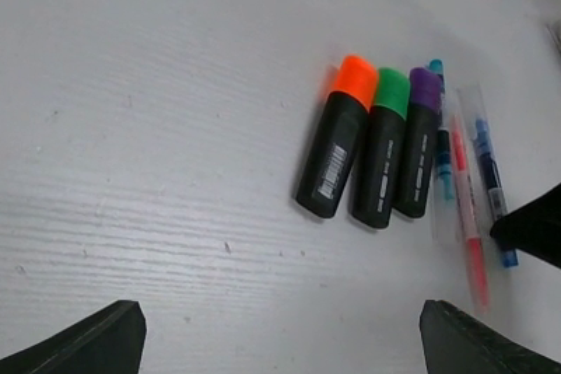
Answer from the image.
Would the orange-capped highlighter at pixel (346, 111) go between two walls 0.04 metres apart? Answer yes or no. yes
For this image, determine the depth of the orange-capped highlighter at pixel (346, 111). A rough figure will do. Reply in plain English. From the lens, the orange-capped highlighter at pixel (346, 111) is about 0.30 metres away.
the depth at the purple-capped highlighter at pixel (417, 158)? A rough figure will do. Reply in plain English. In this image, the depth of the purple-capped highlighter at pixel (417, 158) is roughly 0.33 metres.
